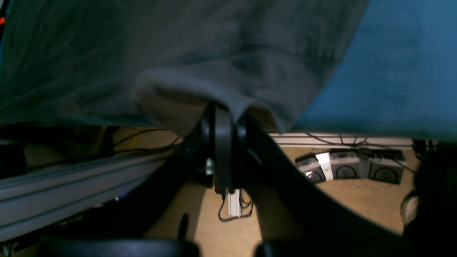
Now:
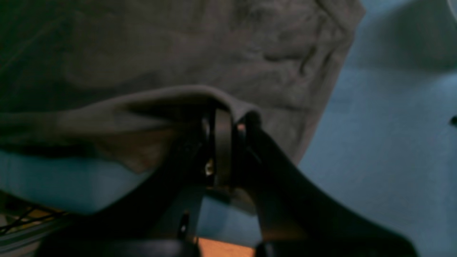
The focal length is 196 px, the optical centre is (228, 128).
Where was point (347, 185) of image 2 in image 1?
[410, 40]
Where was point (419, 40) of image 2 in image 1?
out of view
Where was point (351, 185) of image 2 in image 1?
[417, 39]
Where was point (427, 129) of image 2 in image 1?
out of view
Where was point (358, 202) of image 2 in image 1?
[426, 59]
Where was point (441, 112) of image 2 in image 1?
out of view
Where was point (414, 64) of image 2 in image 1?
out of view
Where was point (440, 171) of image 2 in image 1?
out of view
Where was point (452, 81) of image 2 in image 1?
out of view
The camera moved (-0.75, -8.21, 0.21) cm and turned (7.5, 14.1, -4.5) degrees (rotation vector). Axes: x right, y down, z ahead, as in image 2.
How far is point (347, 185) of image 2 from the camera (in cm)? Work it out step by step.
Match in image 1: (410, 40)
Lens distortion: small
Corrected for the turn = (410, 40) rotated by (-7.5, -14.1, 4.5) degrees = (335, 91)
Parallax in y = 91 − 185 = -94 px
Pixels from centre = 91 − 128 = -37 px
Depth = (focal length × move down − pixels from centre × move ahead) ÷ parallax = (196 × (-8.21) − (-37) × 0.21) ÷ (-94) = (-1609.16 − (-7.77)) ÷ (-94) = -1601.39 ÷ (-94) = 17.0 cm
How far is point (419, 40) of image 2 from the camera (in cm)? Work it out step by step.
Match in image 1: out of view, so can't triangulate
Depth by eye ≈ 16.9 cm
